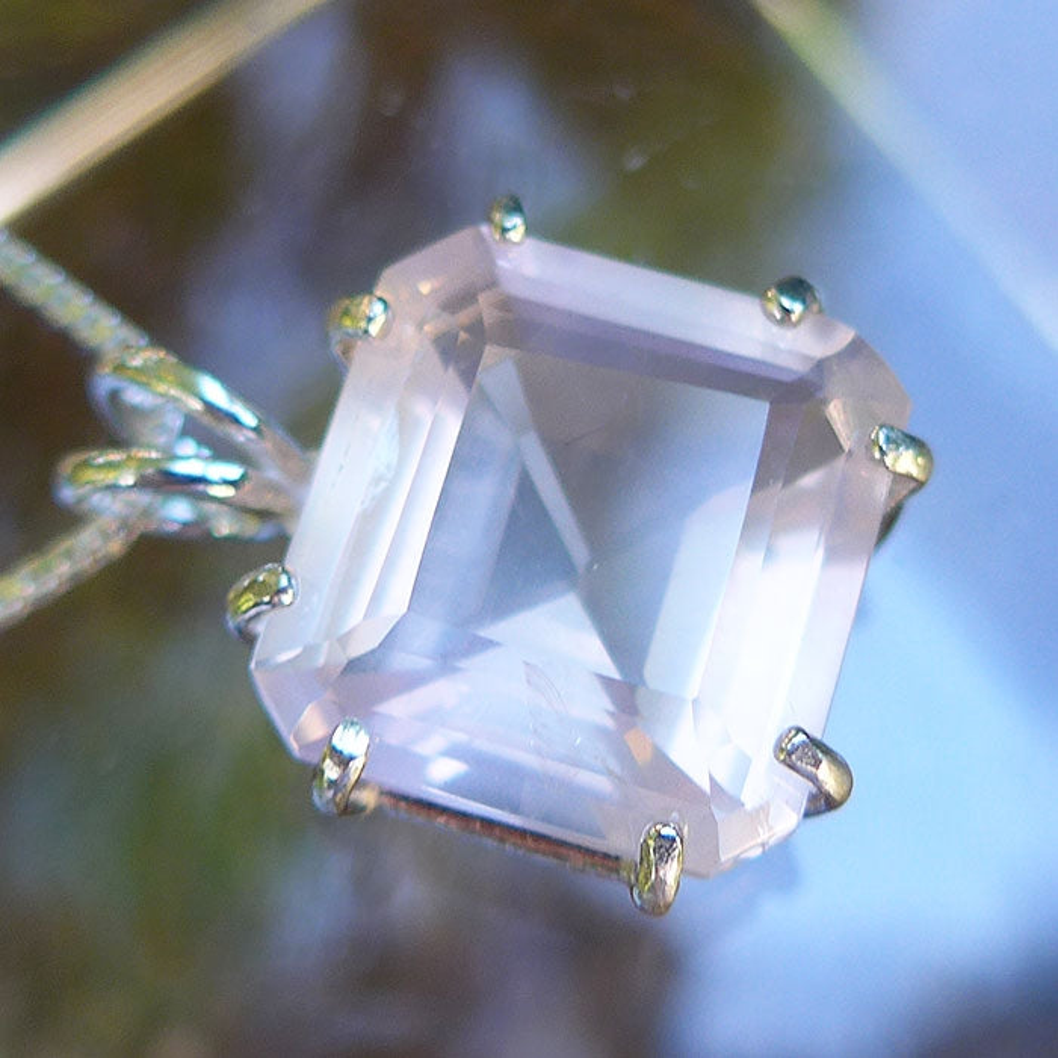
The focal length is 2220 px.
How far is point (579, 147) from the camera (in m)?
0.069
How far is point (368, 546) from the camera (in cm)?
5.3
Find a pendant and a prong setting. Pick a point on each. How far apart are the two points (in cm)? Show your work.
Pendant: pixel (556, 549), depth ≈ 5.3 cm
Prong setting: pixel (343, 773), depth ≈ 5.2 cm
Offset in the image plane ≈ 0.7 cm
Depth offset = 5.3 - 5.2 = 0.1 cm
Distance = sqrt(offset in the image plane^2 + depth offset^2) = sqrt(0.7^2 + 0.1^2) = 0.7 cm
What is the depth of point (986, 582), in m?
0.064
